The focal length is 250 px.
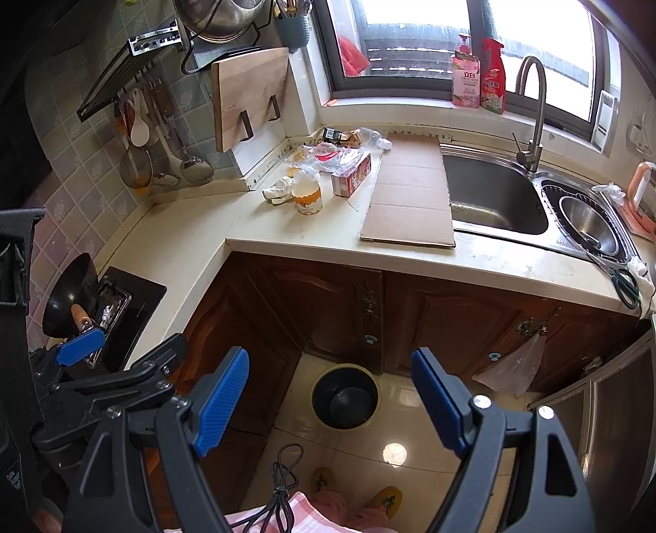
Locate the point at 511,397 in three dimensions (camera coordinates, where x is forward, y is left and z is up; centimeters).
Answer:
(76.2, -76.0, -47.9)

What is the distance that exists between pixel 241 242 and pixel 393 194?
0.331 metres

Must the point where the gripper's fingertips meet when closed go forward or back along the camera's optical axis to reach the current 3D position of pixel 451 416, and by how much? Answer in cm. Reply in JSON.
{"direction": "back", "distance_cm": 5.8}

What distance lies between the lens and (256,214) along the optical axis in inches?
21.61

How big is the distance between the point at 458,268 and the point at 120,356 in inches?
25.99

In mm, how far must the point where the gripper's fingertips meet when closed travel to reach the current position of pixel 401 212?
382

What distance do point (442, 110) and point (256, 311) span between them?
32.85 inches

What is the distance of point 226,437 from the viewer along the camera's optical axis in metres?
0.608

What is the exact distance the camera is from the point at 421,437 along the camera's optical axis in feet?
2.613

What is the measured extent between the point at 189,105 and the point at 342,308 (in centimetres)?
64.7

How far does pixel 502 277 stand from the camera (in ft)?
1.117

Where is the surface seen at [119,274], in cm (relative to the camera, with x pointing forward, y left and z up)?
(55.1, 61.2, 2.0)

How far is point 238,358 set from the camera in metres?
0.109

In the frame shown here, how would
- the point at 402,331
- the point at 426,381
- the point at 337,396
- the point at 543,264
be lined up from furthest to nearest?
the point at 337,396, the point at 402,331, the point at 543,264, the point at 426,381

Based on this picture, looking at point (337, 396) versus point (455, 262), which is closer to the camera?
point (455, 262)

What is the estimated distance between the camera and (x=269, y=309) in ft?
2.423

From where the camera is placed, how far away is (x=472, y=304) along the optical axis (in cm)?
44.2

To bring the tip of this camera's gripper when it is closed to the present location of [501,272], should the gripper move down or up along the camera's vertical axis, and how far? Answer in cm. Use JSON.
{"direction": "up", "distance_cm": 5.1}

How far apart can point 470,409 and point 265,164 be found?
0.744m

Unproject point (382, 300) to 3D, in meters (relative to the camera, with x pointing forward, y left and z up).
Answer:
(0.506, -0.109, -0.038)

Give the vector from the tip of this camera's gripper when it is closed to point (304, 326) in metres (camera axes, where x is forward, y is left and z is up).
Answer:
(0.677, 0.078, -0.110)

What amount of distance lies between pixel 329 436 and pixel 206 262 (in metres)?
0.800

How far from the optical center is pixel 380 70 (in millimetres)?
664

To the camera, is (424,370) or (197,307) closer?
(424,370)

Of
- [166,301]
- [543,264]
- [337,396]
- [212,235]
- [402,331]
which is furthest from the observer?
[337,396]

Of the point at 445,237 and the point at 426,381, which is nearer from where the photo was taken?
the point at 426,381

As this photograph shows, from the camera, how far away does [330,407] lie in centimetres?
92.0
